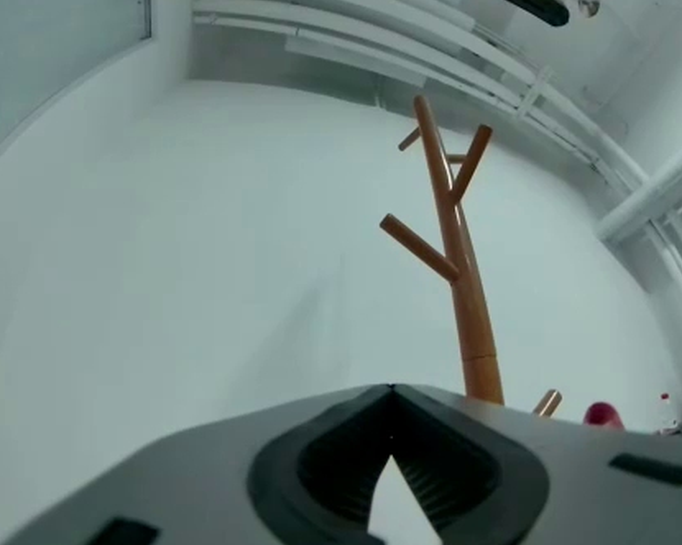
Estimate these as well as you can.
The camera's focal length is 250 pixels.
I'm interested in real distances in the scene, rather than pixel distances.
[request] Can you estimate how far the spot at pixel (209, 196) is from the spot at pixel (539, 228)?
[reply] 134.5 cm
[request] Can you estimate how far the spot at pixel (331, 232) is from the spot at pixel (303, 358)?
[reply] 35.1 cm
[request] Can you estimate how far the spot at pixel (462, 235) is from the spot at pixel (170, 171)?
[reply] 86.7 cm
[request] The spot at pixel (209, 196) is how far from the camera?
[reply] 68.8 cm
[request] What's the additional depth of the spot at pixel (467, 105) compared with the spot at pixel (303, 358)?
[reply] 92.5 cm
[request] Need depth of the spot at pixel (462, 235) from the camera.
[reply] 23.9 cm
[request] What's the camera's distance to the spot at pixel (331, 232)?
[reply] 69.8 cm
